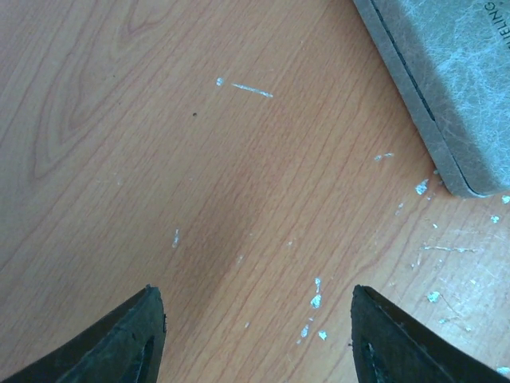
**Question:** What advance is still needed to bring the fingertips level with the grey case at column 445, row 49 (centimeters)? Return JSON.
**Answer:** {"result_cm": 8}

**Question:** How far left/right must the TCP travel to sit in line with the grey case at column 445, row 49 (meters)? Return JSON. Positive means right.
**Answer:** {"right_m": 0.08}

